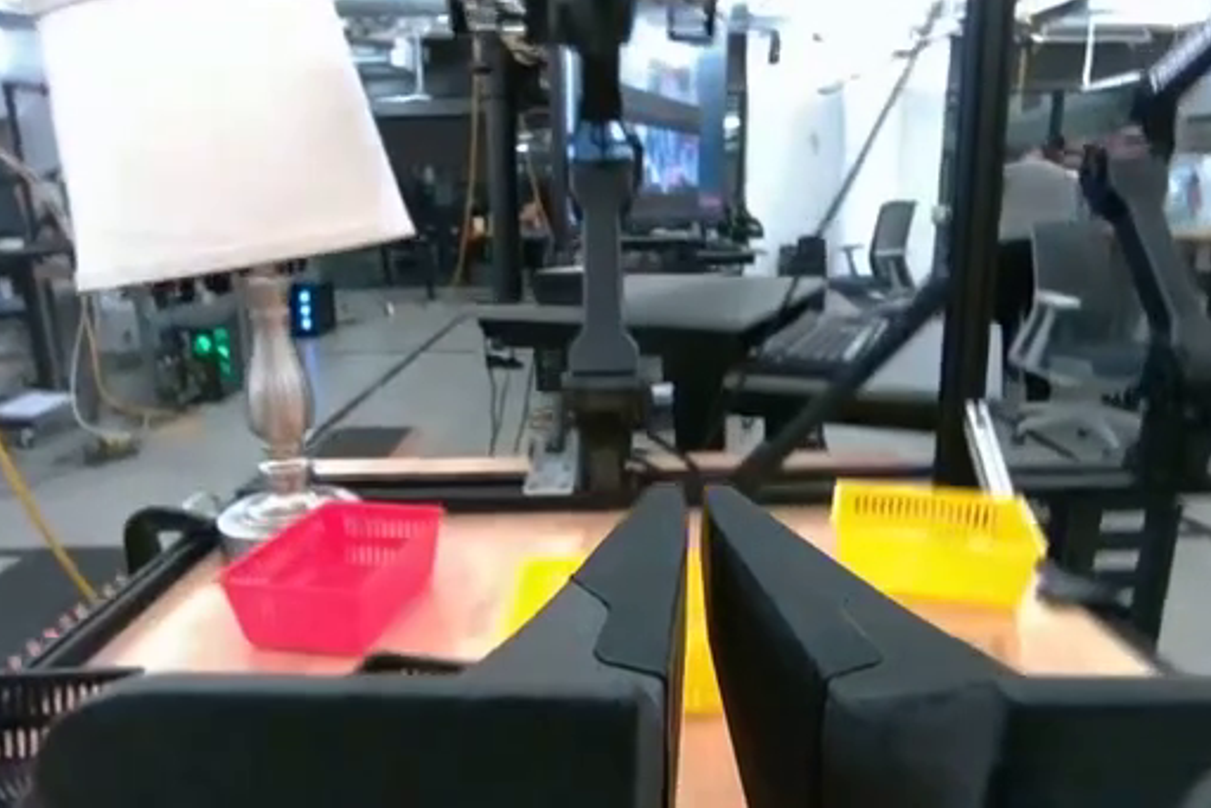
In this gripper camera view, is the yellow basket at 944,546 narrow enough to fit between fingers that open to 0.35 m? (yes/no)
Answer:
Yes
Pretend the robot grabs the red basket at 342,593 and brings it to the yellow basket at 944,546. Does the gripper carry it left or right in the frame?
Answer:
Right
